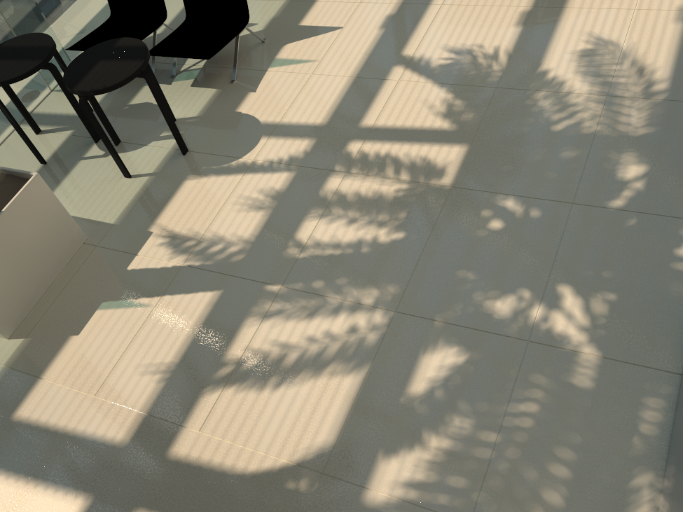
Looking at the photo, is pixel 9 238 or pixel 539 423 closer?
pixel 539 423

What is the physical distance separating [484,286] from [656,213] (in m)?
1.18

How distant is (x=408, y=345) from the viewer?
362 cm

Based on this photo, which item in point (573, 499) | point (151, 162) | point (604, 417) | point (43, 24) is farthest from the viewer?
point (43, 24)

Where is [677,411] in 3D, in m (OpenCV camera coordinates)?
(1.70, 0.78, 3.00)

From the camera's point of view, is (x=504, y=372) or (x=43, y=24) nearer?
(x=504, y=372)

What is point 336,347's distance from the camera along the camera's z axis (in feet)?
12.2

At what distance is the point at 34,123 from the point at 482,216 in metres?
4.28

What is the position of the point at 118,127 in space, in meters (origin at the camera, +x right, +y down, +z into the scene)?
(-2.02, -1.14, 5.83)

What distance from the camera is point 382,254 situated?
415 cm

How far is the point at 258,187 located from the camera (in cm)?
487

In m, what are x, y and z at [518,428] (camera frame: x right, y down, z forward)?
(0.94, 0.90, 3.13)

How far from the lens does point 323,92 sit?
5528 millimetres

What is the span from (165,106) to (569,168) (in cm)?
306

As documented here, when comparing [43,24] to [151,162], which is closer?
[151,162]

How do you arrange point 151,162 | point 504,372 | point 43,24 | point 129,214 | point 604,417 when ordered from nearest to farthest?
1. point 604,417
2. point 504,372
3. point 129,214
4. point 151,162
5. point 43,24

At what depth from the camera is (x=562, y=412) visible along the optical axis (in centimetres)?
314

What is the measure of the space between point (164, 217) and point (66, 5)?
120 inches

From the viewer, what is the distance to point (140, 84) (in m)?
6.24

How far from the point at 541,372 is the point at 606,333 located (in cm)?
45

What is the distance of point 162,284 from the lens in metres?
4.37

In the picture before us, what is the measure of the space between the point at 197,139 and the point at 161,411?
2.63 metres

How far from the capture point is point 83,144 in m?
5.75
